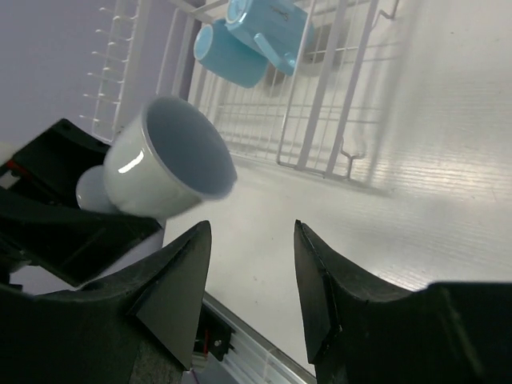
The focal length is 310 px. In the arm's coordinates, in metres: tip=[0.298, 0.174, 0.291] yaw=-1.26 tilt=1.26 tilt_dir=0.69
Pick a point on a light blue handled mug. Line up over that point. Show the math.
Light blue handled mug: pixel (219, 51)
Spot straight below the gripper: (460, 244)
Gap right in the picture ≈ -0.250 m
Gap up in the picture ≈ 0.298 m
Picture right, in the arm's axes = (cos(yaw), sin(yaw)) = (cos(-1.26), sin(-1.26)) = (0.306, -0.952)
Picture up, in the arm's axes = (-sin(yaw), cos(yaw)) = (0.952, 0.306)
Move = gap right × picture right + gap up × picture up = -0.250 × (0.306, -0.952) + 0.298 × (0.952, 0.306) = (0.207, 0.329) m
Target = tip + move = (0.298, 0.174) + (0.207, 0.329) = (0.505, 0.503) m
Distance to move = √(0.207² + 0.329²) = 0.389 m
Lined up before moving (within 0.02 m)? 0.389 ≥ 0.02, so no
